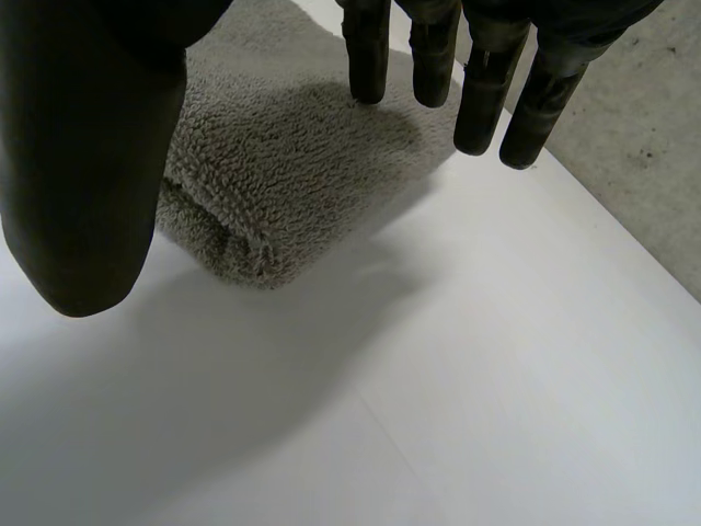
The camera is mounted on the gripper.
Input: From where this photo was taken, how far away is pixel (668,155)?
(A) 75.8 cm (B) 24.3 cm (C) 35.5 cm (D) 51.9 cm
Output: (D)
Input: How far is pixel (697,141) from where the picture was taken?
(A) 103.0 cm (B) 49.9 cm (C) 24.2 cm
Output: (B)
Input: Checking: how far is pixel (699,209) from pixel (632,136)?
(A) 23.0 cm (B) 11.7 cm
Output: (B)
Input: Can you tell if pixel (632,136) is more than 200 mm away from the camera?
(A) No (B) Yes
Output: (B)
